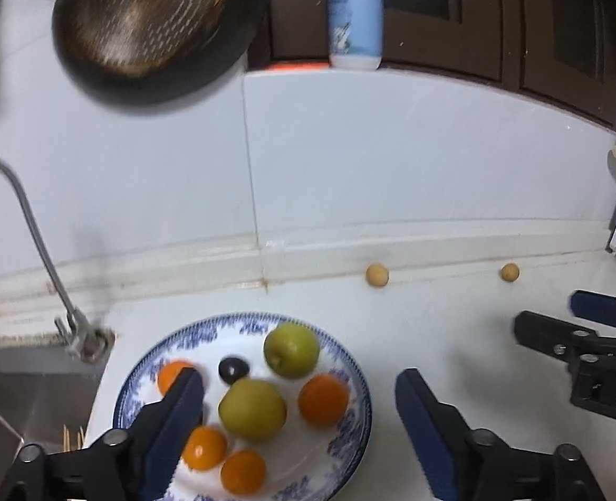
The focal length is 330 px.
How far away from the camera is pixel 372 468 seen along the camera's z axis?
19.6 centimetres

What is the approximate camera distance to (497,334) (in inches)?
12.20

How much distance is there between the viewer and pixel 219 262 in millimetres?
377

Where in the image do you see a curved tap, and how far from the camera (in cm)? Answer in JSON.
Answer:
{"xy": [34, 224], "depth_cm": 22.7}

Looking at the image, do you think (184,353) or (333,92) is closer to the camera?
(184,353)

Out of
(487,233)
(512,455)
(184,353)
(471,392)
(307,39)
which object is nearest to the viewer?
(512,455)

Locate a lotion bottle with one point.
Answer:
[354, 8]

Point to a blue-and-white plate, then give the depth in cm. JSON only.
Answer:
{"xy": [345, 437], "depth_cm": 21.0}

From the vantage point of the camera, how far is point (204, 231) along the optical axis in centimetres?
36.8

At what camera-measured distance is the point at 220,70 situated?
0.27 meters

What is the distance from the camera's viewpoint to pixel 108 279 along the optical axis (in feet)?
1.18

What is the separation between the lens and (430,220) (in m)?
0.41

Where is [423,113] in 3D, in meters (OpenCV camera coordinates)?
(0.131, -0.159, 0.334)

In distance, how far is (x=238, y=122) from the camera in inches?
12.29

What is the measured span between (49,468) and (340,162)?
355mm

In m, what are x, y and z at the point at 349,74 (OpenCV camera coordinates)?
(0.044, -0.184, 0.302)

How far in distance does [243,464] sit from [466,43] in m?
0.54

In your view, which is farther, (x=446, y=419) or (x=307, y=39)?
(x=307, y=39)

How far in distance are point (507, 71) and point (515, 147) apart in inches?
5.28

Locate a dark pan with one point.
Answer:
(155, 15)

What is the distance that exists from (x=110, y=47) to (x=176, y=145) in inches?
5.20
